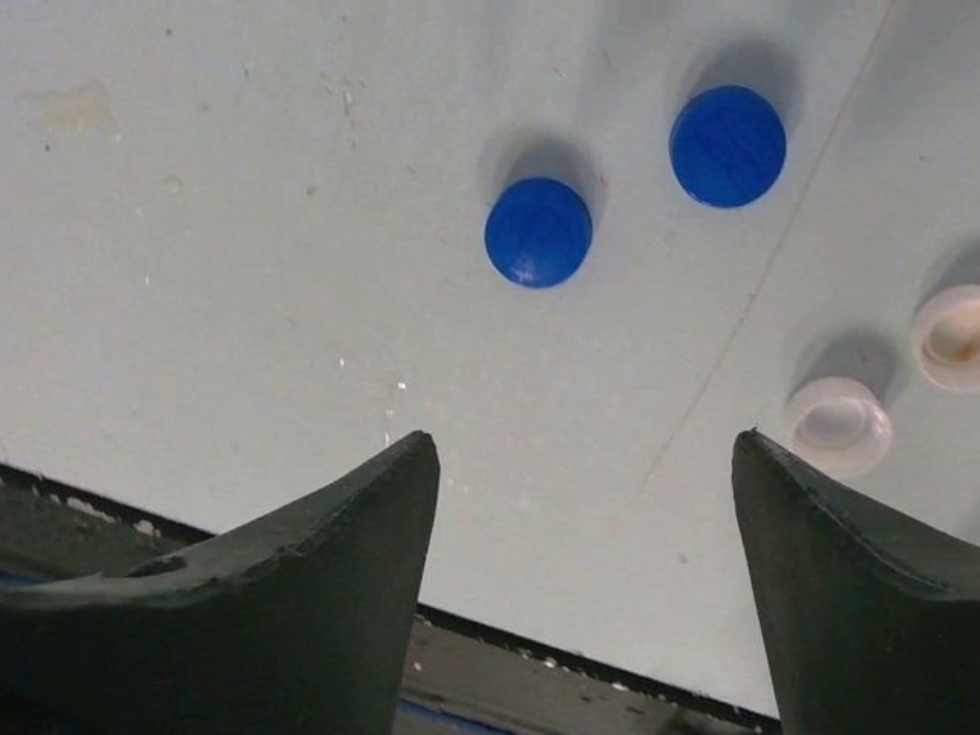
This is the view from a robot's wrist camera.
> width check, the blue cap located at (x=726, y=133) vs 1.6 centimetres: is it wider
Yes.
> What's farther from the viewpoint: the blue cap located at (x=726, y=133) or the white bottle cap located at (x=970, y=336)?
white bottle cap
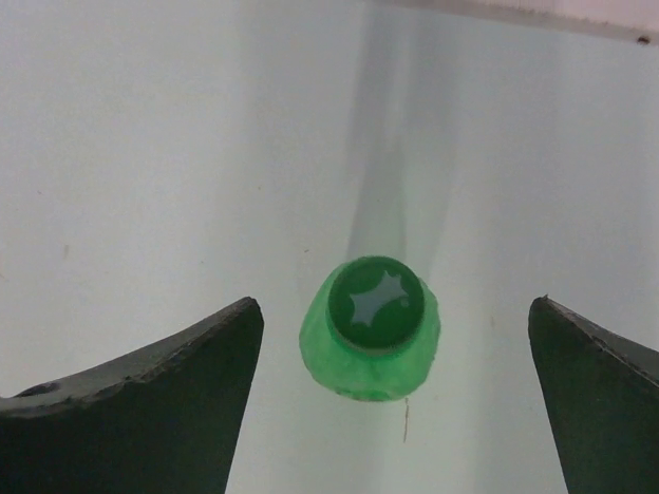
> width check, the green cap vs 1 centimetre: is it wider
Yes.
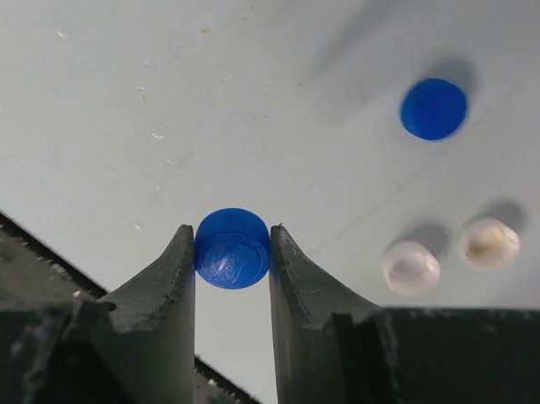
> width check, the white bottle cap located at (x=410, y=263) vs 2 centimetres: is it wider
Yes.
